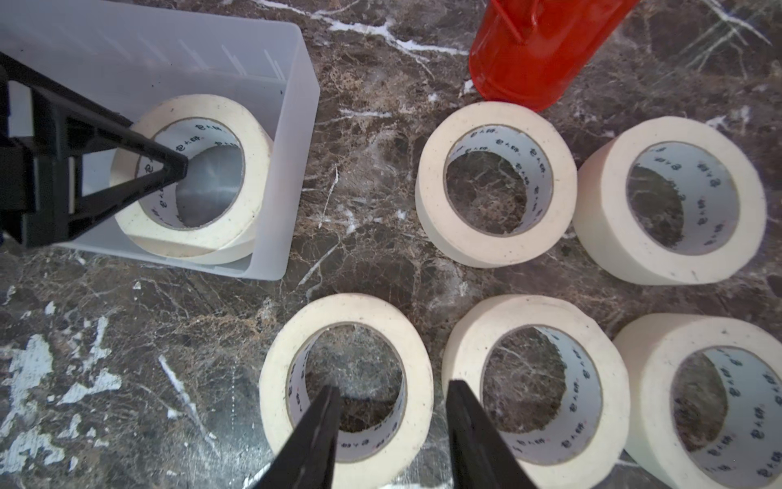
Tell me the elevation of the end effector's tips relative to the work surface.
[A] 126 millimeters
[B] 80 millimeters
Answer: [A]
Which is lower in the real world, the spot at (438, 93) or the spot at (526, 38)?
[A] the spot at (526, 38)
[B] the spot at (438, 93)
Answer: [B]
